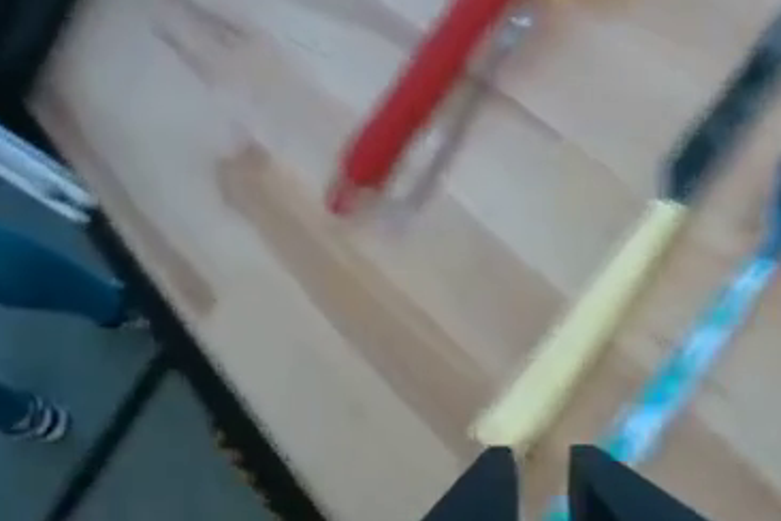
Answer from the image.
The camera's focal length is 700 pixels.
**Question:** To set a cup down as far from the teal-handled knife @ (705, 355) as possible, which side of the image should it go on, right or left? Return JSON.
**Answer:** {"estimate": "left"}

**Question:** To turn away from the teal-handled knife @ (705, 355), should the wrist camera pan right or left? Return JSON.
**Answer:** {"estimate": "left"}

